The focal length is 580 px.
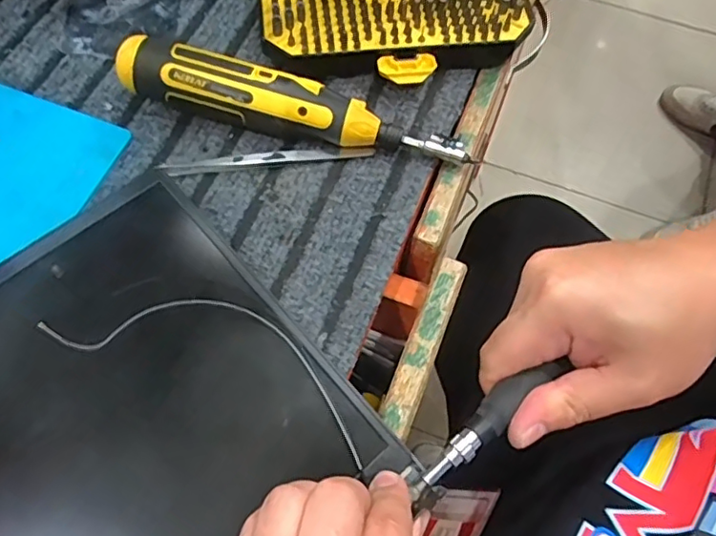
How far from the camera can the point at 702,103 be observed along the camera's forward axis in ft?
4.37

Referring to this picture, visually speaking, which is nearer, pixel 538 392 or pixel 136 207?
pixel 538 392

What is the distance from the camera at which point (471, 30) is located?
0.40 m

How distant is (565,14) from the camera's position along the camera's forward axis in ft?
5.06

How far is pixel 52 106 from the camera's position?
381 millimetres

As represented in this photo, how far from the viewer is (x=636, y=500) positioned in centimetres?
29.3

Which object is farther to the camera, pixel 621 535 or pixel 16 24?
pixel 16 24

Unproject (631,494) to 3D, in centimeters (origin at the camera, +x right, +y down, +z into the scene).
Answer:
(14.0, 11.6, 29.7)

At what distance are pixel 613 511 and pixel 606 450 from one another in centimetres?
3.9

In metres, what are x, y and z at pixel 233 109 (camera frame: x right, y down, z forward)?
(-0.076, -0.097, 0.357)

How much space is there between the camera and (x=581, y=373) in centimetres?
28.5

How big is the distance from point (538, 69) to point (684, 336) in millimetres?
1404

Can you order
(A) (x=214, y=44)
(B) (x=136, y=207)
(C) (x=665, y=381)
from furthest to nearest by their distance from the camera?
(A) (x=214, y=44) > (B) (x=136, y=207) > (C) (x=665, y=381)

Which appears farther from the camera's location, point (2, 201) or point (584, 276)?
point (2, 201)

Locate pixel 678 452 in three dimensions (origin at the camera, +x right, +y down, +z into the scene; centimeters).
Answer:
(16.4, 9.4, 29.7)

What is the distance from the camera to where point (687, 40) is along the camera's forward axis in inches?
59.86

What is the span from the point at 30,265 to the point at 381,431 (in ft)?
0.69

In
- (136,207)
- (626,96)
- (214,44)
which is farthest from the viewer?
(626,96)

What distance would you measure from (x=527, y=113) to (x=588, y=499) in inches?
53.75

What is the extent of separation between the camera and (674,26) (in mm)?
1539

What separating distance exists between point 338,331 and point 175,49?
0.646 feet

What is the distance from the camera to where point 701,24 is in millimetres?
1536
